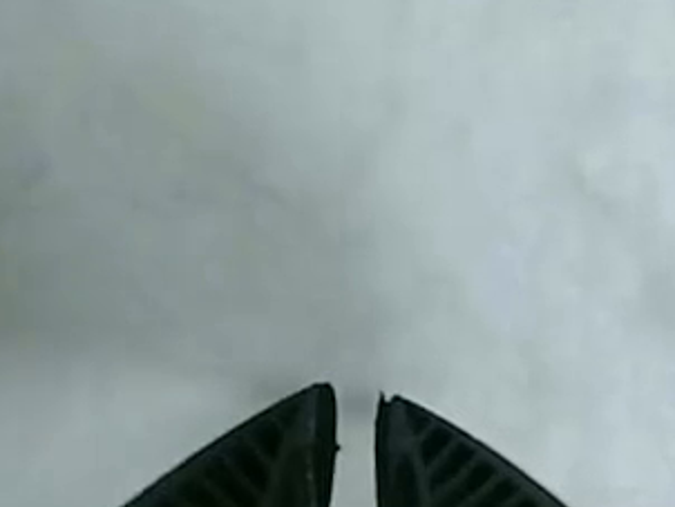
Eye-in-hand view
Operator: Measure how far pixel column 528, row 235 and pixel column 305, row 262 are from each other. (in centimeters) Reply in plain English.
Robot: The 3D distance between pixel column 528, row 235 and pixel column 305, row 262 comes to 2.9 cm.
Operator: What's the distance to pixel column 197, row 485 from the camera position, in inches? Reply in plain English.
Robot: The z-distance from the camera to pixel column 197, row 485 is 4.3 in.
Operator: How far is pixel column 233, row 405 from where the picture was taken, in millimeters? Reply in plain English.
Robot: Pixel column 233, row 405 lies at roughly 141 mm from the camera.
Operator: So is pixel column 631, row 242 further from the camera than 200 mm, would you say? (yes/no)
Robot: no
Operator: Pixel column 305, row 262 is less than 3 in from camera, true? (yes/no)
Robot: no
